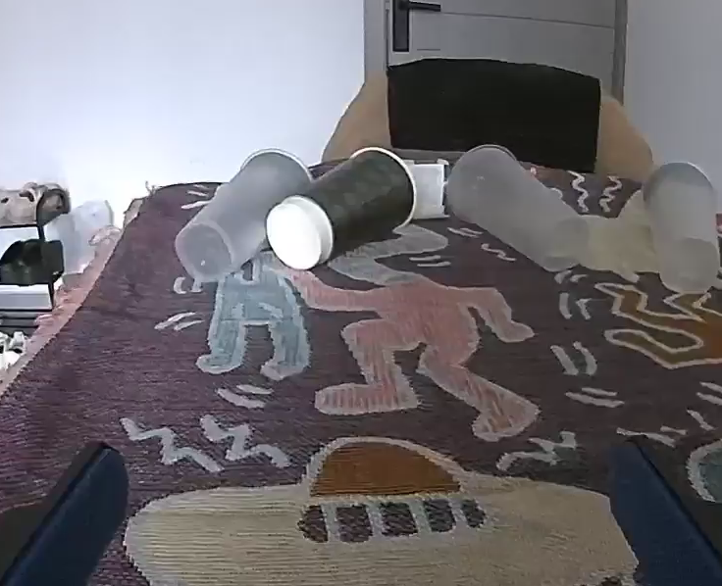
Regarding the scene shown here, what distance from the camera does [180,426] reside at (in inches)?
12.25

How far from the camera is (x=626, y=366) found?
362 mm

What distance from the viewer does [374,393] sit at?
13.52 inches

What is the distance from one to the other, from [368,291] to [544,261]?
16.2cm

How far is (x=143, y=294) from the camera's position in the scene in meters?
0.463

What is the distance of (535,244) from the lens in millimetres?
515

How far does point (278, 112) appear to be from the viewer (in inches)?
73.29

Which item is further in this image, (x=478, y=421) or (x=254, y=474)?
(x=478, y=421)

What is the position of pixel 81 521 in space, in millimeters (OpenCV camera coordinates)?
(-45, 37, 85)

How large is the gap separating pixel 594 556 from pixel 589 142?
70.1 centimetres

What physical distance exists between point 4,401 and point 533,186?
1.555ft

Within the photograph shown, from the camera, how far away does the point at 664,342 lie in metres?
0.390

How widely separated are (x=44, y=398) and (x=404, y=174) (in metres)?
0.388

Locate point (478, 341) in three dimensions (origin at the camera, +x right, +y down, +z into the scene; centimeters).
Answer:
(7.8, 3.2, 39.8)

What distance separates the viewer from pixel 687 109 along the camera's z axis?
4.908 feet

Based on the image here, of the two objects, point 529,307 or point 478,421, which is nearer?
point 478,421

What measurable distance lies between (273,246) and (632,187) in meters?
0.473

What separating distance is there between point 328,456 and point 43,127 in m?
1.959

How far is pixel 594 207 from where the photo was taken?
694mm

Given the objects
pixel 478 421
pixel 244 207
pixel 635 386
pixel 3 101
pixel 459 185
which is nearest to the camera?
pixel 478 421

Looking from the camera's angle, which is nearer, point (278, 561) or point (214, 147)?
point (278, 561)

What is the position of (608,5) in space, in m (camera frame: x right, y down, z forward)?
(0.846, -0.978, 1.772)

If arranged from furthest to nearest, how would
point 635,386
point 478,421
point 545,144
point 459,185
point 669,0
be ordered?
point 669,0 > point 545,144 > point 459,185 > point 635,386 > point 478,421
